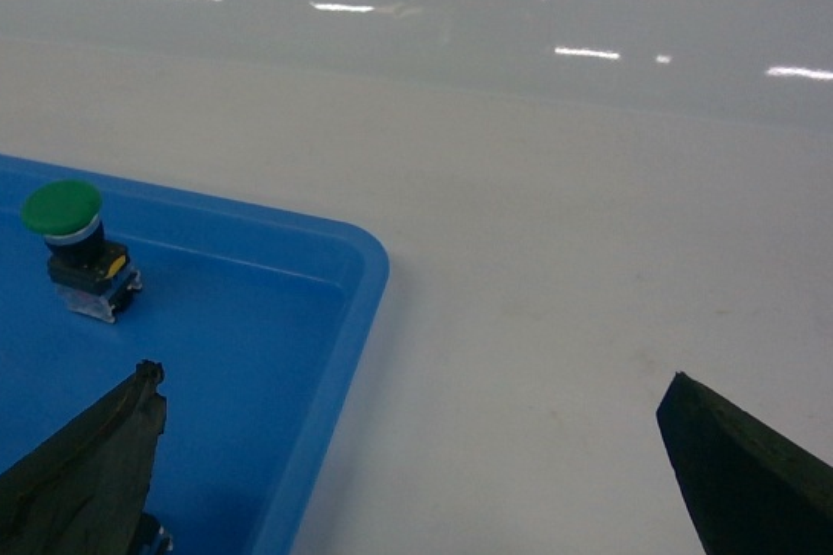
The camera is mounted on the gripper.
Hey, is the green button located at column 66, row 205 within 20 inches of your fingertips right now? yes
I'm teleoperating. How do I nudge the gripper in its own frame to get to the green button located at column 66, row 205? left: 6.0 inches; down: 2.4 inches; forward: 7.6 inches
